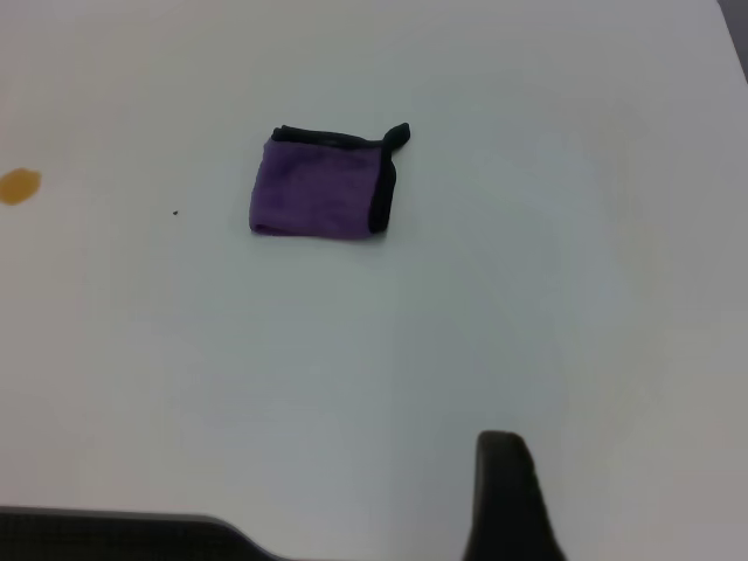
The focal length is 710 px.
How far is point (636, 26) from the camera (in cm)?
67.8
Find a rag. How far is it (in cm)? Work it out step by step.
Location: (319, 186)
Opposite edges: (255, 181), (395, 181)
Span in pixels = 395 − 255 = 140 px
Physical span ≈ 11.5 cm
Depth = focal length × physical span / span in pixels = 710 × 11.5 / 140 = 58.3 cm
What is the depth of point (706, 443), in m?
0.466
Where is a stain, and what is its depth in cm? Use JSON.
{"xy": [20, 184], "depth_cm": 60.0}
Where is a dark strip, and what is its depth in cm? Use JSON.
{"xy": [117, 531], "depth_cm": 44.9}
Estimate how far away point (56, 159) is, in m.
0.614
